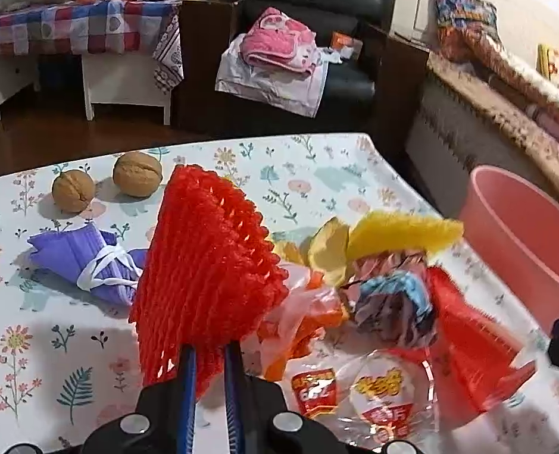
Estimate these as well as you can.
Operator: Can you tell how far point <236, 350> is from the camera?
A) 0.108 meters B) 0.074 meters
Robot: A
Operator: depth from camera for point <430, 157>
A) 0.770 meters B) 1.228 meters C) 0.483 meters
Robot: B
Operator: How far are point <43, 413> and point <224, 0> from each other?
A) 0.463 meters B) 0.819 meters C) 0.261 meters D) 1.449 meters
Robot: D
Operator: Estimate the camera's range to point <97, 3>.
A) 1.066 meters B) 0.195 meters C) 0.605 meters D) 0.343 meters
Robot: A
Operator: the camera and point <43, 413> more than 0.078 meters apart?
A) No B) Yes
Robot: B
